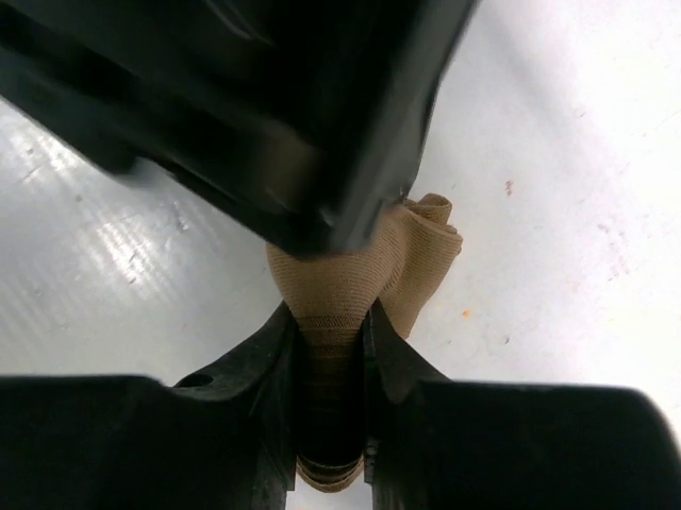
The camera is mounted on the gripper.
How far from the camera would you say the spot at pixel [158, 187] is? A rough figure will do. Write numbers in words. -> One hundred fifty-two millimetres
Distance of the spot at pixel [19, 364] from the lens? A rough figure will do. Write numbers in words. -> One hundred forty-eight millimetres
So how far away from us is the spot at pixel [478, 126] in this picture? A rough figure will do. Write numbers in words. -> One hundred seventy millimetres
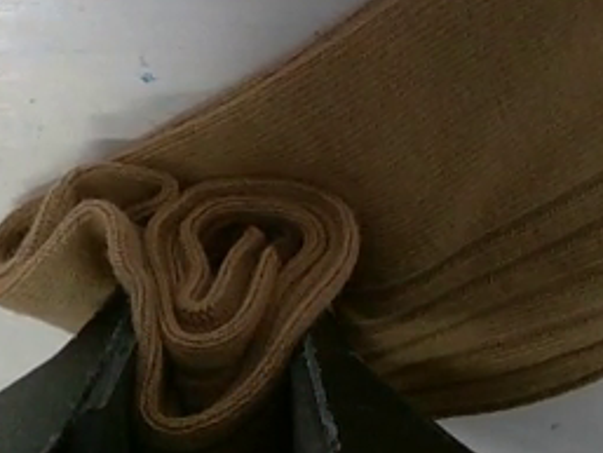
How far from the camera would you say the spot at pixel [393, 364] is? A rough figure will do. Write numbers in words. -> One hundred sixty millimetres
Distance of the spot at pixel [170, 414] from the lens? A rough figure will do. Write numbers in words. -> One hundred twenty-six millimetres
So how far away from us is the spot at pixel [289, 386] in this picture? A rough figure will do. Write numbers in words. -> One hundred twenty-seven millimetres
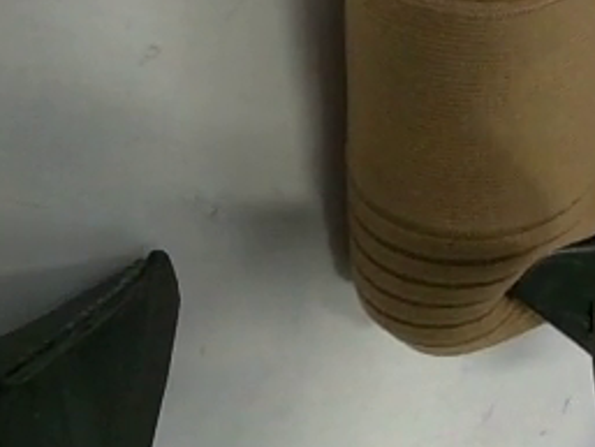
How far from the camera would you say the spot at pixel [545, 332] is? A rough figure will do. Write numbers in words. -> Two hundred ninety millimetres
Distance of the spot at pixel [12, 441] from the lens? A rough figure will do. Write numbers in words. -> Ninety-seven millimetres
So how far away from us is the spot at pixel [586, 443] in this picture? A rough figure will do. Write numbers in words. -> Three hundred fifty-seven millimetres
